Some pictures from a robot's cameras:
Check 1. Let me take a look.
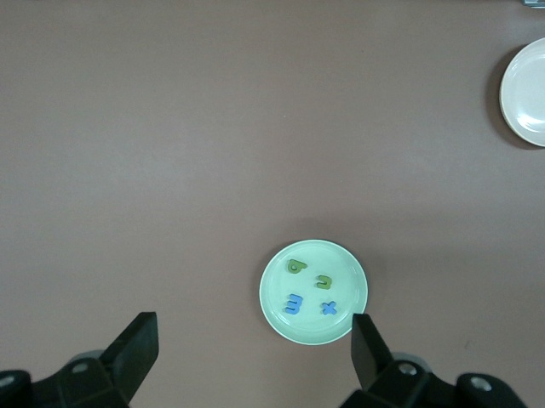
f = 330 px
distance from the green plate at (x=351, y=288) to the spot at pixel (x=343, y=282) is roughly 2 cm
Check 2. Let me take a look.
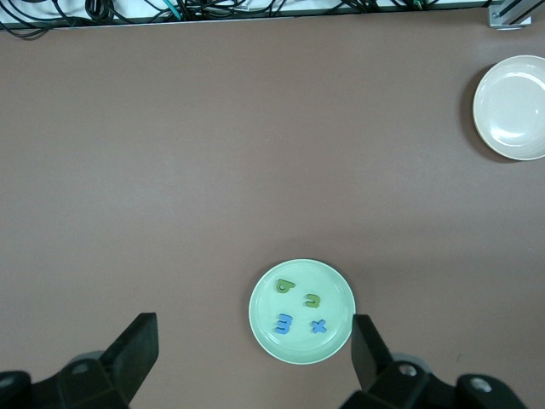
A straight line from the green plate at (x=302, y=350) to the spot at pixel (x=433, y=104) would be 54 cm long.
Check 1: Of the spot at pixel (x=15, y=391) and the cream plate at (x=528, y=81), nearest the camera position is the spot at pixel (x=15, y=391).
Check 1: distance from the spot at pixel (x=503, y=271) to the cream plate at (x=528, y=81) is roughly 36 cm
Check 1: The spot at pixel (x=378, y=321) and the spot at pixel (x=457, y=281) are 17 cm apart.
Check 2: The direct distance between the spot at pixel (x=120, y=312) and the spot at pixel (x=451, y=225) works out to 67 cm.
